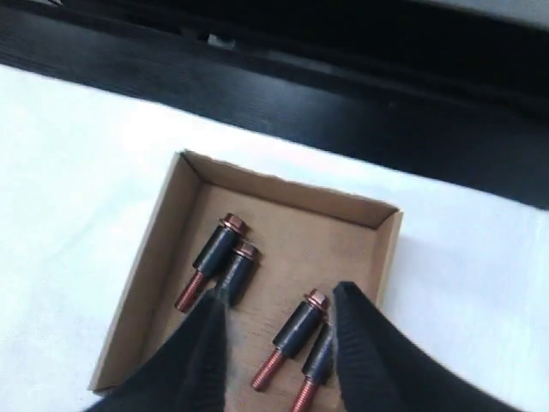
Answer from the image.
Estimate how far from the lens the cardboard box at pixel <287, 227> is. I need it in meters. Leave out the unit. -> 0.300
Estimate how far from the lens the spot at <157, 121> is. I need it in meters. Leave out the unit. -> 0.316
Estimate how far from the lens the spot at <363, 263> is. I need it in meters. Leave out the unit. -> 0.294
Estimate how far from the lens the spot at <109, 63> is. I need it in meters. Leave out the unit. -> 0.327
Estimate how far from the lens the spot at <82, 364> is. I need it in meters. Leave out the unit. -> 0.280
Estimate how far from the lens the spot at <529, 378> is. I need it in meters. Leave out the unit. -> 0.270
